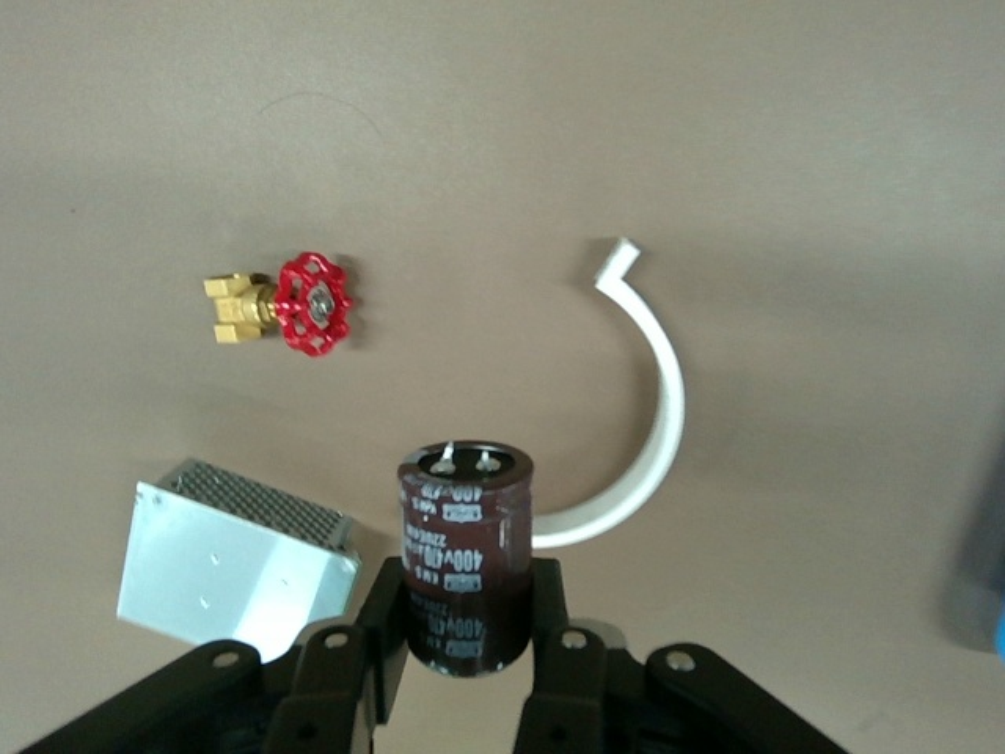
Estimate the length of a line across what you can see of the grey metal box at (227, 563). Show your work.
Real size ≈ 13.0 cm
Edge pixels: (129, 530), (347, 603)
Size in pixels = √((347 − 129)² + (603 − 530)²) = 230 px
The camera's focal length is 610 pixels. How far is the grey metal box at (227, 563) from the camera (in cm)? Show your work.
Depth = focal length × real size / size in pixels = 610 × 13.0 / 230 = 34.5 cm
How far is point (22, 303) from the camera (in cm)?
34.5
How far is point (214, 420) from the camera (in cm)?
36.0
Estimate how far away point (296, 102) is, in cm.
30.3
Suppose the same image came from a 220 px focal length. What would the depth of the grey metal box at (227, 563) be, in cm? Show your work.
Depth = focal length × real size / size in pixels = 220 × 13.0 / 230 = 12.4 cm
